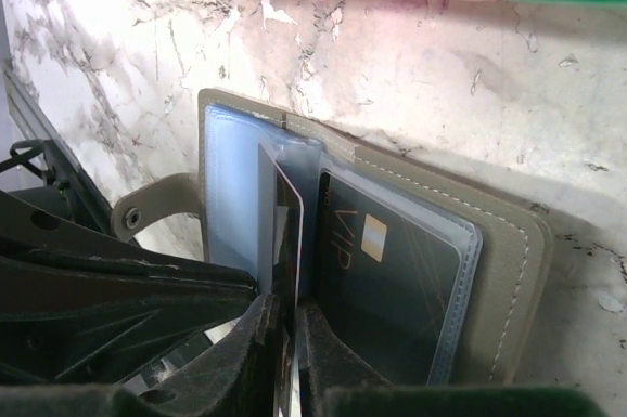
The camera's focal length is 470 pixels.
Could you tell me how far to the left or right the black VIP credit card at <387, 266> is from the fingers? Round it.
Probably 3cm to the right.
